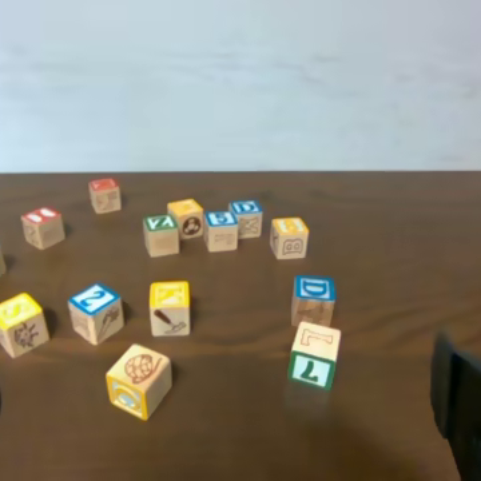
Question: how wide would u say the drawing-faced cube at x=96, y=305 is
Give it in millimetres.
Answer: 44 mm

